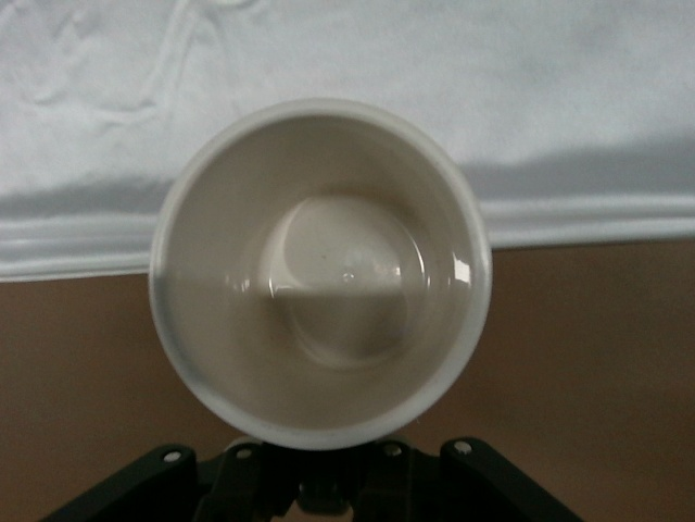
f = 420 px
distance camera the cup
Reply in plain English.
Somewhere near 19.3 centimeters.
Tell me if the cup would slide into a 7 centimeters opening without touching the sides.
No.
